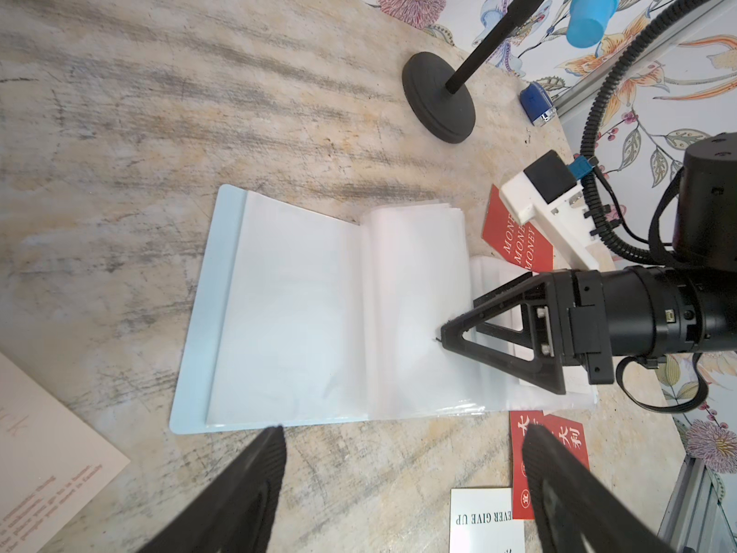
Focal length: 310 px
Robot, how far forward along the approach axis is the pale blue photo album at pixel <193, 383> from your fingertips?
65 millimetres
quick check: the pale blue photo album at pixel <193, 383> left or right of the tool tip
Left
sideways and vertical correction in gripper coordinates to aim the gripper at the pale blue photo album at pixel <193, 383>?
Left by 119 millimetres; down by 43 millimetres
